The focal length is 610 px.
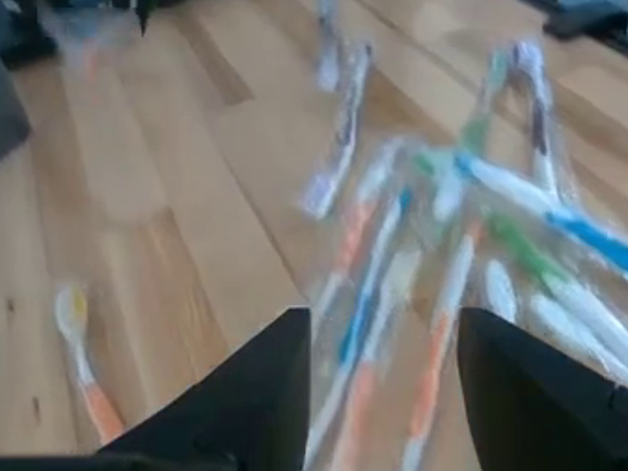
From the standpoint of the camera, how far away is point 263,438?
0.063 metres

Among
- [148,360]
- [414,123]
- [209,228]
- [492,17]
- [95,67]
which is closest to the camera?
[148,360]

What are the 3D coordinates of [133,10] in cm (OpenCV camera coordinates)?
(-10.0, -12.5, 33.6)

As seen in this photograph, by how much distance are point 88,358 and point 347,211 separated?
155 mm

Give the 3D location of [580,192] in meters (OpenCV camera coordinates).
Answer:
(0.144, -0.023, 0.319)

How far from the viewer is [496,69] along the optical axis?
0.413m

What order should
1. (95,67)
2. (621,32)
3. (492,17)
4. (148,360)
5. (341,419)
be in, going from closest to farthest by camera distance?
(341,419) → (148,360) → (621,32) → (492,17) → (95,67)

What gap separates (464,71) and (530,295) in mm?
208

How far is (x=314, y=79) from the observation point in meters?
0.452

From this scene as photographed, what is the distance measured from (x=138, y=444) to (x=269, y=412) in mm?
14

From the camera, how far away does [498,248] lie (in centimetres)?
29.8

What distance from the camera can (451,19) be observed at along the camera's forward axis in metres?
0.480

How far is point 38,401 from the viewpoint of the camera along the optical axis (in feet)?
0.963

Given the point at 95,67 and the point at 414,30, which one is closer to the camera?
the point at 414,30

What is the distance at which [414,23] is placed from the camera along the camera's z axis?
48.6cm

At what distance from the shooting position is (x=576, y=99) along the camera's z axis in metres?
0.379

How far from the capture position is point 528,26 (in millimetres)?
450

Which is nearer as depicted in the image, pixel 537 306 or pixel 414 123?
pixel 537 306

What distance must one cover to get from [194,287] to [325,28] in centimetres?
27.9

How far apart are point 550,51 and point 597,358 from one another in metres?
0.265

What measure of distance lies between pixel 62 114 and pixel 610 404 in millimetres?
493

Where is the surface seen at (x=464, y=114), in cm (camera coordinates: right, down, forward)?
(9.8, -7.9, 38.7)
